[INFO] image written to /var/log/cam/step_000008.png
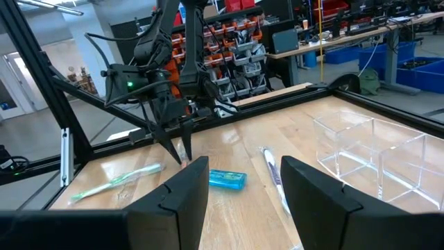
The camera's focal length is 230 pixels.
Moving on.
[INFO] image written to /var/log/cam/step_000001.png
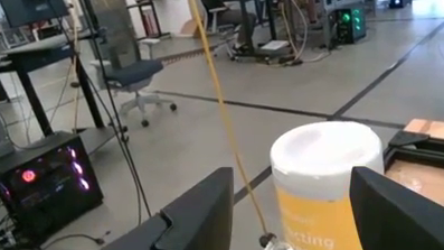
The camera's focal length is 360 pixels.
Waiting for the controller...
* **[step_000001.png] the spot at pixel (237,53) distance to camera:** 4.82 metres
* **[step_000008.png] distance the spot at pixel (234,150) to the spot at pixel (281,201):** 0.18 metres
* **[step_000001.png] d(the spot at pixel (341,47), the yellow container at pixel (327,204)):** 4.52 metres
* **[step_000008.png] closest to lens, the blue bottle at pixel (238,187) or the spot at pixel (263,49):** the blue bottle at pixel (238,187)
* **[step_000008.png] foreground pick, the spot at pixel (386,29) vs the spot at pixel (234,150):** the spot at pixel (234,150)
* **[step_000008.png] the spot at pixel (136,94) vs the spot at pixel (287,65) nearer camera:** the spot at pixel (136,94)
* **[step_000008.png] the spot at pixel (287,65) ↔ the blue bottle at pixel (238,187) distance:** 2.39 metres
